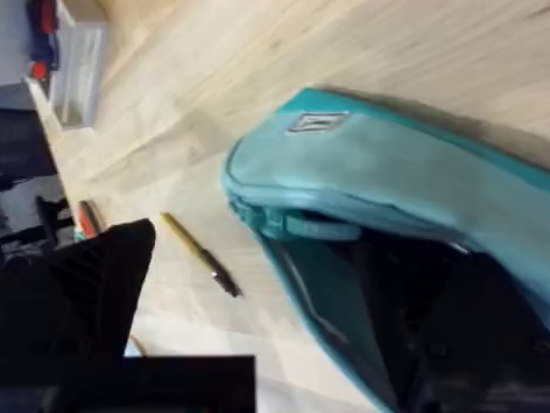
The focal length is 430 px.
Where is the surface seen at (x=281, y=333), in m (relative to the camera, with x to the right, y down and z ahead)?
(0.006, 0.118, 0.399)

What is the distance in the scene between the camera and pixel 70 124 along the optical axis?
586 millimetres

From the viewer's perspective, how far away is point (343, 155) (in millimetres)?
207

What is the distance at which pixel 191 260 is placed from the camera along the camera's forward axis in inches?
19.21

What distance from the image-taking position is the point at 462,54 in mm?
218

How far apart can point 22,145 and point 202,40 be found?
1.67m

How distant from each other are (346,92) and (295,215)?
104 millimetres

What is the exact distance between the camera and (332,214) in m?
0.19

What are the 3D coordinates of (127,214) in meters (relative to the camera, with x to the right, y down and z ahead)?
(-0.208, 0.011, 0.591)

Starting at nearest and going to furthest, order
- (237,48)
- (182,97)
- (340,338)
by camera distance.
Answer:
1. (340,338)
2. (237,48)
3. (182,97)

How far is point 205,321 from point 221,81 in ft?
0.94

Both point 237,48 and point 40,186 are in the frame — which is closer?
point 237,48

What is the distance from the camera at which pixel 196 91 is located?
39.0 centimetres

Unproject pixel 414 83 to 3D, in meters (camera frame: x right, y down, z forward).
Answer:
(0.076, -0.068, 0.240)

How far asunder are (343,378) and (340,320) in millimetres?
172

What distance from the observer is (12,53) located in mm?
541

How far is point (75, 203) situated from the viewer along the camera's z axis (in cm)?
75.6

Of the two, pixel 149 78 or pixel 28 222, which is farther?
pixel 28 222

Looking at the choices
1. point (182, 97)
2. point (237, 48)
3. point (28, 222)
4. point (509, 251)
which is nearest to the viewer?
point (509, 251)

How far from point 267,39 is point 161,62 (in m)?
0.16

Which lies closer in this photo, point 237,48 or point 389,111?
point 389,111

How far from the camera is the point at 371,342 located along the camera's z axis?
20.6cm

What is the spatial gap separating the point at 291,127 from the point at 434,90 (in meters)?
0.08
